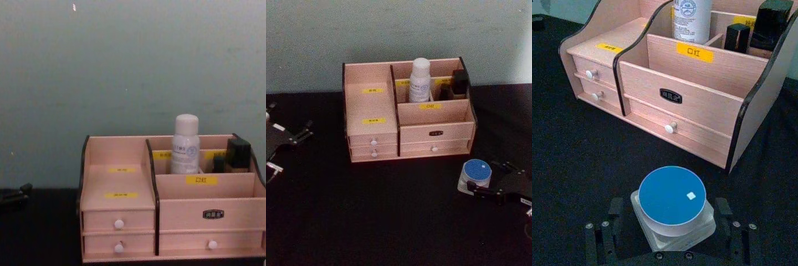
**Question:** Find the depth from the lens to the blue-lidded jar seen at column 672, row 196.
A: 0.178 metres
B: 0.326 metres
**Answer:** A

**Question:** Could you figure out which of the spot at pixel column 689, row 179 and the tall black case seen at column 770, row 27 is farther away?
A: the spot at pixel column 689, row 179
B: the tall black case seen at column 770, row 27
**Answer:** B

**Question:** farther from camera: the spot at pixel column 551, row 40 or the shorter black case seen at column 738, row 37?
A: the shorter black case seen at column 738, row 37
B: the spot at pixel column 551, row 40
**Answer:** B

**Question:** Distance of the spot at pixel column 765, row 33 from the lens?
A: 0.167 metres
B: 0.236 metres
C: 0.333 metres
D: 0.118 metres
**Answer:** B

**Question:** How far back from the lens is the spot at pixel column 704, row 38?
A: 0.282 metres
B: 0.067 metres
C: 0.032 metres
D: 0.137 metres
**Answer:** A

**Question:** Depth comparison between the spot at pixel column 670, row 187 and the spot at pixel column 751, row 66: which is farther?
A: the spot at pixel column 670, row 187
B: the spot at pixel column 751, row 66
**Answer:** B

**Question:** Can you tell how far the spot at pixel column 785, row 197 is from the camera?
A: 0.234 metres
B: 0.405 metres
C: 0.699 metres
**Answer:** A

